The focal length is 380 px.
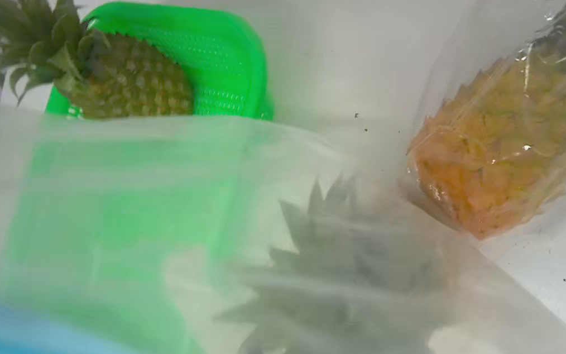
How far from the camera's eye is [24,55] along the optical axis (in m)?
0.291

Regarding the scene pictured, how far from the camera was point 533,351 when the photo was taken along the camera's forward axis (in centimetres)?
33.0

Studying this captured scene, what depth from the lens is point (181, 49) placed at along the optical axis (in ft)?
1.308

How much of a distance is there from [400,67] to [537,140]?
15.3 centimetres

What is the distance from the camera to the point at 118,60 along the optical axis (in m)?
0.341

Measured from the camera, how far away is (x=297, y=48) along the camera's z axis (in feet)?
1.308

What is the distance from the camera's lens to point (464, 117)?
0.249 meters

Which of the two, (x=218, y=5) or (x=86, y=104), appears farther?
(x=218, y=5)

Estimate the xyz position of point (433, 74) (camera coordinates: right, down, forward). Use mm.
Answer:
(136, -87, 341)

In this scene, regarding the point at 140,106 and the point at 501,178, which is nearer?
the point at 501,178

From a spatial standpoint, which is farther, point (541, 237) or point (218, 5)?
point (218, 5)

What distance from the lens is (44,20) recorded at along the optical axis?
288 millimetres

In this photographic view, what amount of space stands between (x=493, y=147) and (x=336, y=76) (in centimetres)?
17.6

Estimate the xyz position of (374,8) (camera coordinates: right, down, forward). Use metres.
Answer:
(0.092, -0.158, 0.371)

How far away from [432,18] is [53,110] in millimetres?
419

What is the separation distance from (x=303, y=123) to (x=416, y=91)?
11.0 centimetres

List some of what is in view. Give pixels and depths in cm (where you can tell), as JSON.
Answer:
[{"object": "blurred blue zip strip", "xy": [1, 336]}, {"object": "orange pineapple", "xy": [523, 127], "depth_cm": 22.9}]

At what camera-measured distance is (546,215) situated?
0.978ft
